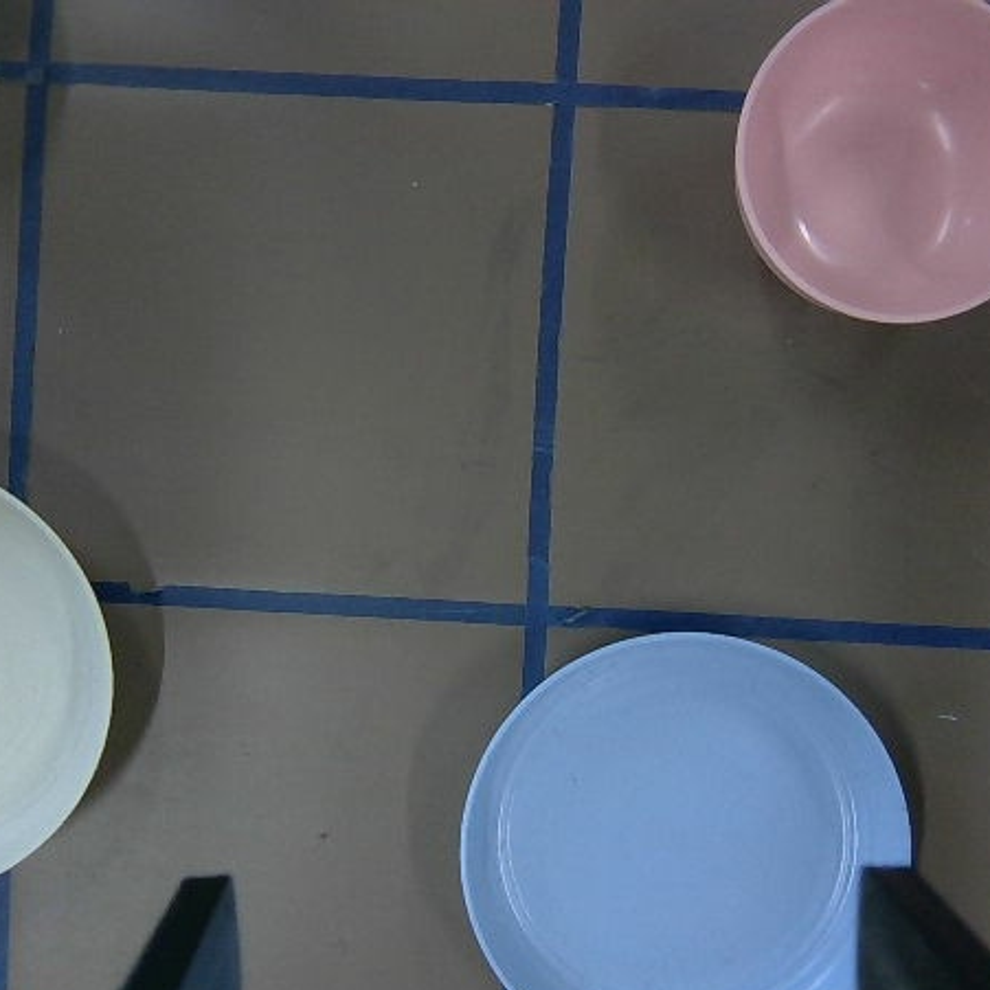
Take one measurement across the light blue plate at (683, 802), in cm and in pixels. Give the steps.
True size ~ 20.2 cm
Edge pixels: (462, 844), (909, 844)
Size in pixels = 909 - 462 = 447 px
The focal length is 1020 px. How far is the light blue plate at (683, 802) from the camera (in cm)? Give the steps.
Depth = focal length * true size / size in pixels = 1020 * 20.2 / 447 = 46.1 cm
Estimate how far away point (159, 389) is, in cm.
48.0
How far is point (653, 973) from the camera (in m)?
0.478
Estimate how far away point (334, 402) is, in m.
0.478
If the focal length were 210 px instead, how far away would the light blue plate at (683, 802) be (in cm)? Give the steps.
Depth = focal length * true size / size in pixels = 210 * 20.2 / 447 = 9.5 cm
